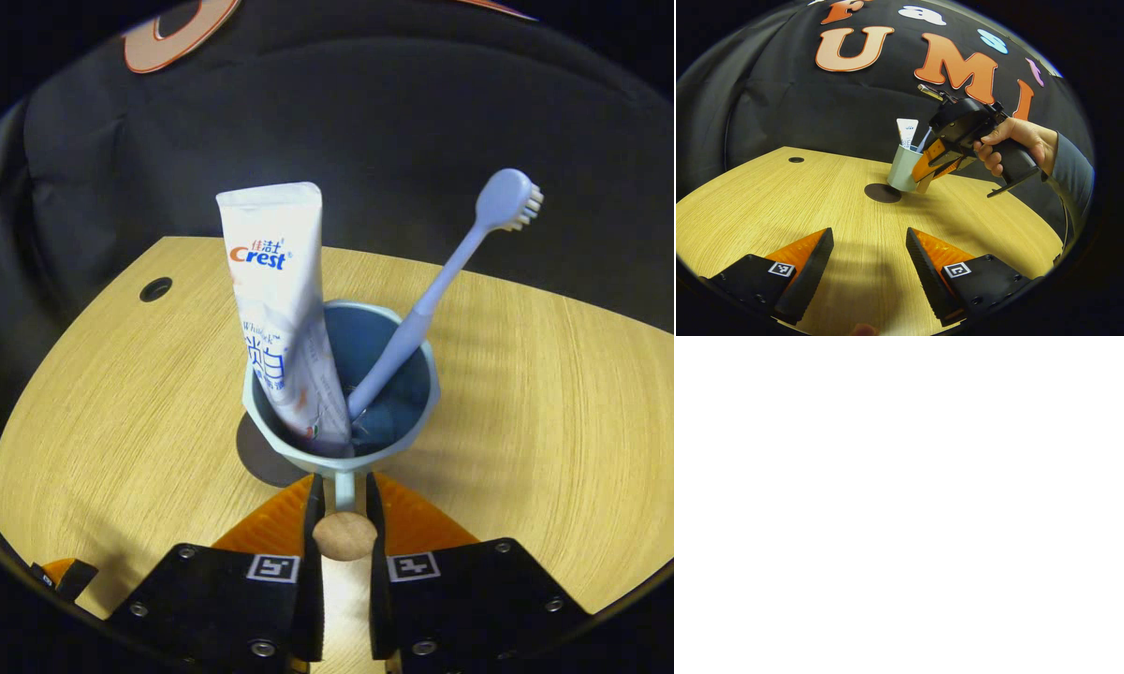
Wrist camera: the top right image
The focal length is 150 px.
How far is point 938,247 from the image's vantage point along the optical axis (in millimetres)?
106

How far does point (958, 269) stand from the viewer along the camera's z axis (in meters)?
0.066

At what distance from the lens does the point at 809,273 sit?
0.058 metres

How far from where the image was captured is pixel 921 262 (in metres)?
0.095

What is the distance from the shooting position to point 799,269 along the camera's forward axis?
0.056 m

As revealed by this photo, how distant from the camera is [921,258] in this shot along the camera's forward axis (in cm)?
9.9

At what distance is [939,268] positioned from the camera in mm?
78
